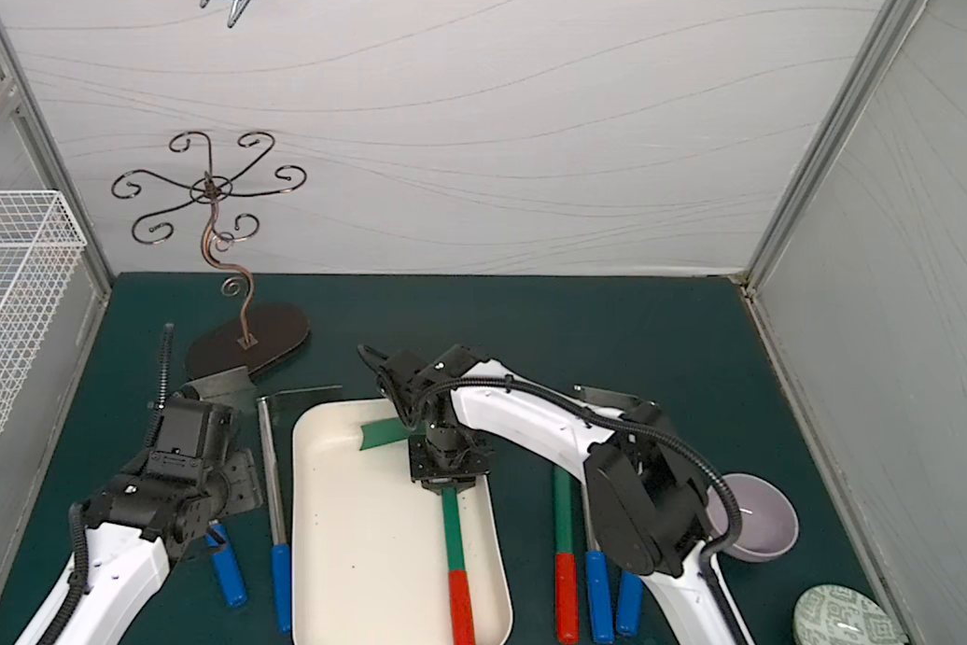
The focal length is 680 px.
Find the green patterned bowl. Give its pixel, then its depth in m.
(847, 635), 0.836 m
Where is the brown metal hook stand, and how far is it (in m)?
(251, 341), 1.121 m
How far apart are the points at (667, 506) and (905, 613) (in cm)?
58.3
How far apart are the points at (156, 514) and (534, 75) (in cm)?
77.0
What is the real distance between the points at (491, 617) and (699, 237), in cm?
75.6
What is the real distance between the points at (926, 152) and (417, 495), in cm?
80.2
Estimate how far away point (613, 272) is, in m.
1.247
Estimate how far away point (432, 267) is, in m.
1.251
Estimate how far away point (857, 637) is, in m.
0.831
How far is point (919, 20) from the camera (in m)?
0.884
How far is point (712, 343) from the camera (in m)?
1.278
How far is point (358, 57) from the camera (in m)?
0.946
